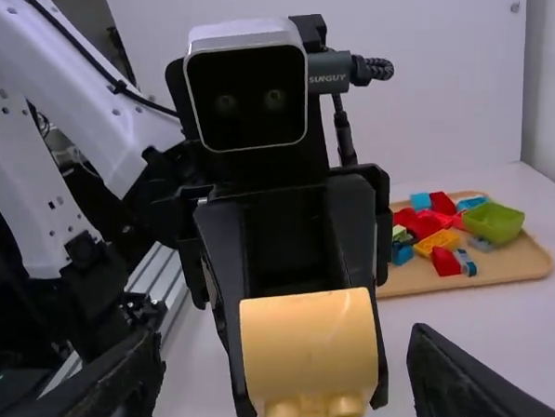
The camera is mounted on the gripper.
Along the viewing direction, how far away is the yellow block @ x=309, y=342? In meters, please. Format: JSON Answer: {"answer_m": 0.089}
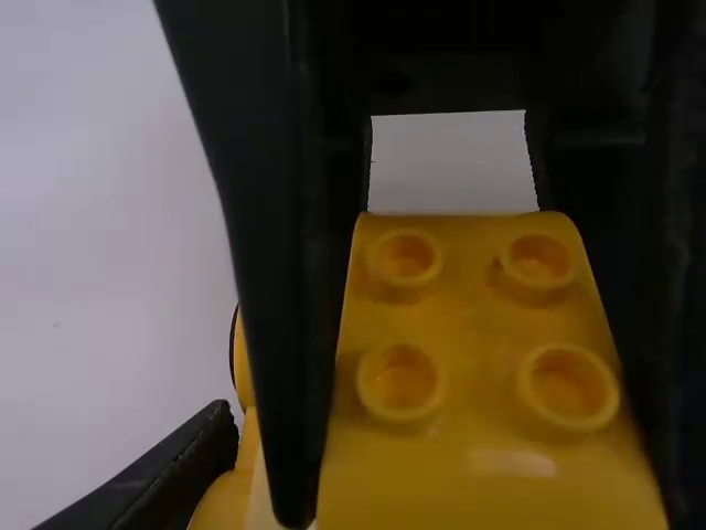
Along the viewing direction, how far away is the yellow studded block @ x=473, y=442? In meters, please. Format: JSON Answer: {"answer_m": 0.047}
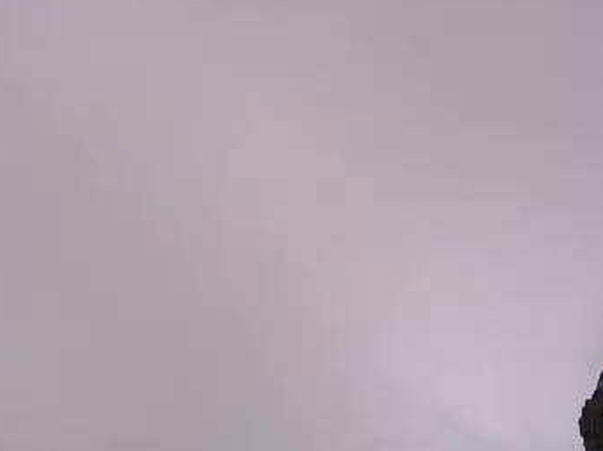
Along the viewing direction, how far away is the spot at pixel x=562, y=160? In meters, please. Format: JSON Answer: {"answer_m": 0.351}
